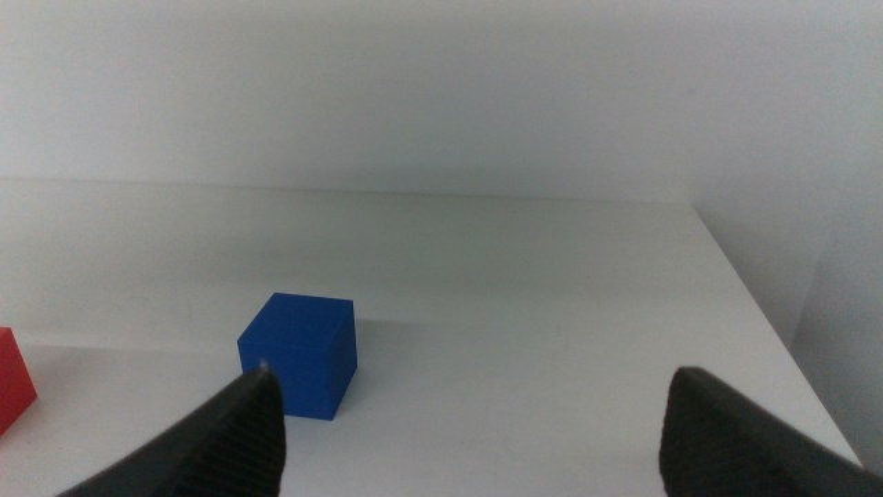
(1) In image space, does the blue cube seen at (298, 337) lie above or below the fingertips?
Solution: above
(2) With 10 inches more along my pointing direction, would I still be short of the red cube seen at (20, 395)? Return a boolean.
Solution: false
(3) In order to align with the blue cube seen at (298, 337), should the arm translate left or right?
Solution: left
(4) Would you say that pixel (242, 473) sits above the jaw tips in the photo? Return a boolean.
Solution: false
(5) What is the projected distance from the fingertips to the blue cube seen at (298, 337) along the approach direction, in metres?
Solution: 0.205 metres
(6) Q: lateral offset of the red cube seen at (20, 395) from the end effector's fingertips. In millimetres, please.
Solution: 245 millimetres to the left
